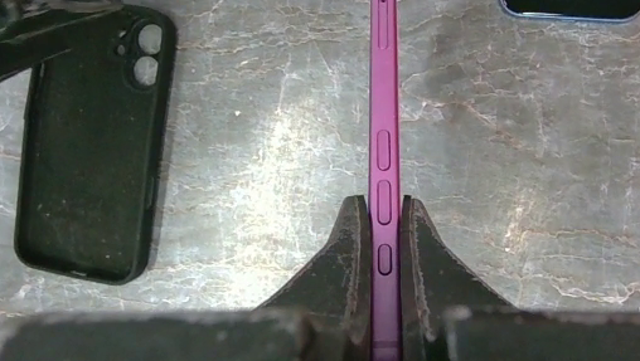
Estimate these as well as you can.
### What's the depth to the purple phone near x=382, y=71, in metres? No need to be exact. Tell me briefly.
From where the picture was taken, the purple phone near x=382, y=71 is about 0.15 m away.

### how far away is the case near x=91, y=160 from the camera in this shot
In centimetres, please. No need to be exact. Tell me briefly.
In this image, the depth of the case near x=91, y=160 is roughly 32 cm.

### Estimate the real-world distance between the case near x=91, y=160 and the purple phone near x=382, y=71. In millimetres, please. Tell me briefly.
The 3D distance between the case near x=91, y=160 and the purple phone near x=382, y=71 comes to 226 mm.

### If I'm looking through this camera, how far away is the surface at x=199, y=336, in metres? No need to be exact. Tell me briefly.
The depth of the surface at x=199, y=336 is 0.04 m.

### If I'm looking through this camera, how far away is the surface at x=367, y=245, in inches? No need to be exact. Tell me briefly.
The surface at x=367, y=245 has a depth from the camera of 4 in.

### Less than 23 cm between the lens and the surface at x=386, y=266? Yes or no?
yes

